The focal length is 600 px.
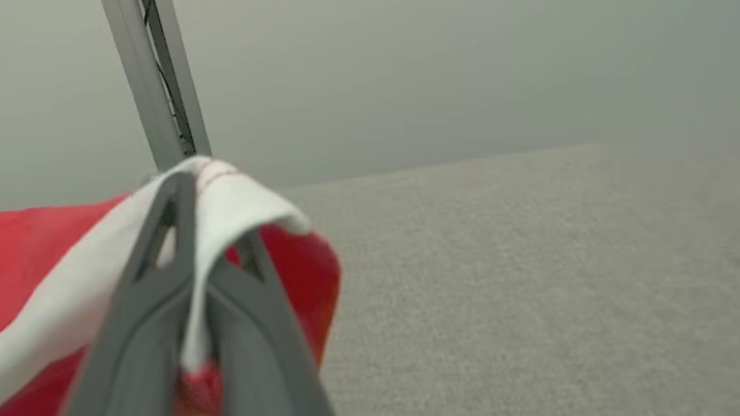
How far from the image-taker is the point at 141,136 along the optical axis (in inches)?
26.34

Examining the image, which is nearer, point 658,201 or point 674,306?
point 674,306

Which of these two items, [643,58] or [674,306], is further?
[643,58]

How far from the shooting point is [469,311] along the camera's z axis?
0.292 meters

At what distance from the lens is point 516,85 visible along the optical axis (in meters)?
0.698

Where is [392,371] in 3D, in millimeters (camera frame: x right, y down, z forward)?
(8, 67, 265)

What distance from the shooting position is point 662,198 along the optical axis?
1.173ft

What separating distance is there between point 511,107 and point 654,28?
0.499 ft

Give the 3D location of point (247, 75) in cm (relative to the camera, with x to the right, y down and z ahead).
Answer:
(-13.2, -14.7, 65.3)

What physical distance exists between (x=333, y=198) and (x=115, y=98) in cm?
37.7

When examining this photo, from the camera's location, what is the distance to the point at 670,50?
0.697 metres

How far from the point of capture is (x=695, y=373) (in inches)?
10.18

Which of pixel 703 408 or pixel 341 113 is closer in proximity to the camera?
pixel 703 408

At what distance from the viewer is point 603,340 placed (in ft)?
0.899

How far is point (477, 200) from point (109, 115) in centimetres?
45.9

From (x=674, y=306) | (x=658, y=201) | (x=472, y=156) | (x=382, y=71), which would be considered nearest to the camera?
(x=674, y=306)

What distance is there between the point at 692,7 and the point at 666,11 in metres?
0.025

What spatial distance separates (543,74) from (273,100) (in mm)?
287

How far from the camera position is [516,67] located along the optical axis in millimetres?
688

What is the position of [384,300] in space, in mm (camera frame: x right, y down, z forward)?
(6, 43, 302)

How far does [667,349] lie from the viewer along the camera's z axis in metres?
0.269

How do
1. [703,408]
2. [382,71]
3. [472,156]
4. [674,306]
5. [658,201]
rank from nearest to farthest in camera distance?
[703,408]
[674,306]
[658,201]
[382,71]
[472,156]

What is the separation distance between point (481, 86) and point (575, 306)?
44.1cm
